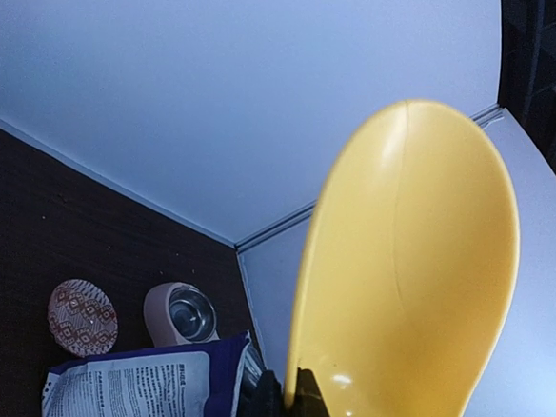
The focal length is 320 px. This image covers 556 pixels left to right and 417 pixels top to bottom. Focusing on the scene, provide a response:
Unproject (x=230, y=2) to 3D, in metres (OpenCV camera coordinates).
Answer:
(-0.074, -0.322, 0.428)

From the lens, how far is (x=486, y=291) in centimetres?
14.0

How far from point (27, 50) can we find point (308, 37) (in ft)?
1.577

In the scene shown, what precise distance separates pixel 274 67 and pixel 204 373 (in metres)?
0.509

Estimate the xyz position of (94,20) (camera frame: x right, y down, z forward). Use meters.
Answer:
(-0.277, -0.285, 0.374)

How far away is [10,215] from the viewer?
380mm

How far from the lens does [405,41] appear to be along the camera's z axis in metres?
0.570

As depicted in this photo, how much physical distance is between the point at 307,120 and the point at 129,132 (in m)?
0.377

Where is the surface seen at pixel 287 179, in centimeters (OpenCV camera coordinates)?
(2.4, -7.6, 84.1)

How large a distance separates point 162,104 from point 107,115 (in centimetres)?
10.6

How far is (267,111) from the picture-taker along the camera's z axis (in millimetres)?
639

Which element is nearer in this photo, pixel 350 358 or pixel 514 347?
pixel 350 358

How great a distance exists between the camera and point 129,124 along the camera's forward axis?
0.551 m

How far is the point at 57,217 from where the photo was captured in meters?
0.467

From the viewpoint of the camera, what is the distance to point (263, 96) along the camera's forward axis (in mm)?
604

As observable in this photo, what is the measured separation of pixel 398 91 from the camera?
2.251ft

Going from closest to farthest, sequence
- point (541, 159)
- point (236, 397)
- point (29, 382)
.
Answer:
point (236, 397), point (29, 382), point (541, 159)

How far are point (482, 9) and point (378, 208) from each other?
0.725m

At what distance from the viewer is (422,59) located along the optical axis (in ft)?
2.032

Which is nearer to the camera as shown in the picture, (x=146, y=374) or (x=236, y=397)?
(x=236, y=397)

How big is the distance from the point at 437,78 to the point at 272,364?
35.05 inches

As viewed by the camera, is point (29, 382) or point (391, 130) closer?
point (391, 130)

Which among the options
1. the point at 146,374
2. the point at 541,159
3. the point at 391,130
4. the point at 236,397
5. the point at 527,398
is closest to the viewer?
the point at 391,130
